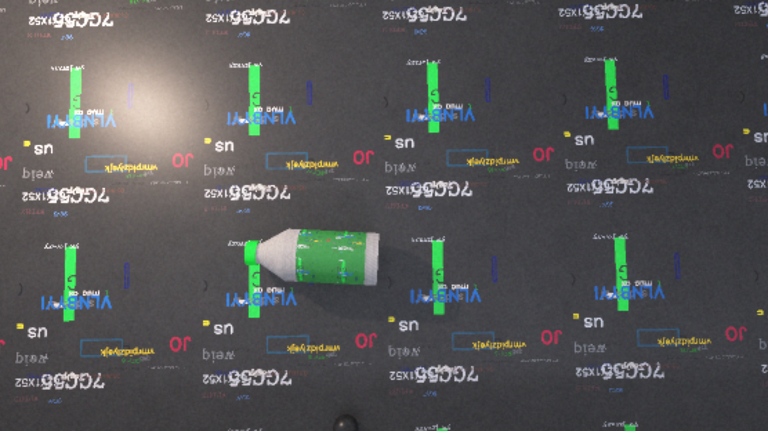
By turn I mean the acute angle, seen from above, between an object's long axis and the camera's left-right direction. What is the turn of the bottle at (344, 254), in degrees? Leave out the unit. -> 3
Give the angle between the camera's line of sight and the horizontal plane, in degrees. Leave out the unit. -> 85
